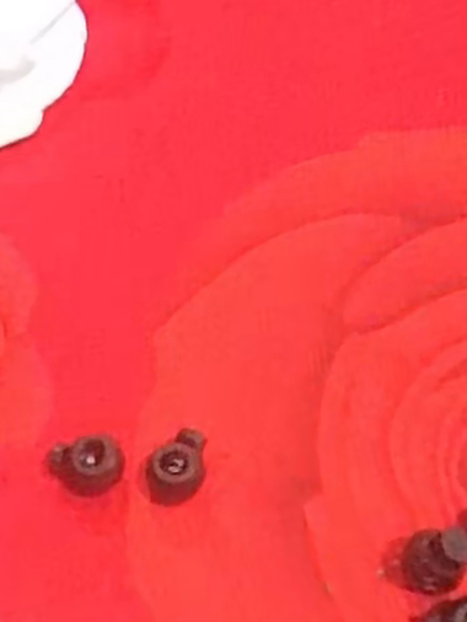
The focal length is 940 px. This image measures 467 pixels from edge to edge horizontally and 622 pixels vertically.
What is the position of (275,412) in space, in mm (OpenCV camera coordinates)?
(12, 29, 280)

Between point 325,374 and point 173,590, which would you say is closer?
point 173,590

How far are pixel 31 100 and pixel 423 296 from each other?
0.155 meters

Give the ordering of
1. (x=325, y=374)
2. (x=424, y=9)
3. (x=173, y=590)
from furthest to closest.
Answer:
(x=424, y=9) → (x=325, y=374) → (x=173, y=590)

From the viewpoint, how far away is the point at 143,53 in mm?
361

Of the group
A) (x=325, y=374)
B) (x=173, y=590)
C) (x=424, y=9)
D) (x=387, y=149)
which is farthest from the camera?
(x=424, y=9)

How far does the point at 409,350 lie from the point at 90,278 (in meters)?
0.104

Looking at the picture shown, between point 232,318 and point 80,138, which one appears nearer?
point 232,318

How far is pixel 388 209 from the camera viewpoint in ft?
1.026

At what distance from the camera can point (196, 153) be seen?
0.330 meters

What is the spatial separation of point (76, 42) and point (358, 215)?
0.130 meters

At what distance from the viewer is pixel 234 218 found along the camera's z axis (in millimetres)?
314

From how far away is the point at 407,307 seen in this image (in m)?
0.294

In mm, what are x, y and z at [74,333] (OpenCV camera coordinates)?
(-50, 6, 297)

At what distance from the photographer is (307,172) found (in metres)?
0.323

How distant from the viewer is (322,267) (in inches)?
11.93

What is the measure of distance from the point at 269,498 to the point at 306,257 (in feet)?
0.263

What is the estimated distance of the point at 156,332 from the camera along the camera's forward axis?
0.970 feet

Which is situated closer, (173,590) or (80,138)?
(173,590)

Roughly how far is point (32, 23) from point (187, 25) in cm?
6.6

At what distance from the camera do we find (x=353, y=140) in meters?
0.329

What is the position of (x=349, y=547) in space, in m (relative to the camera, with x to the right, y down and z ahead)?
(0.031, 0.061, 0.258)

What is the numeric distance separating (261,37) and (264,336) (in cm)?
13.2
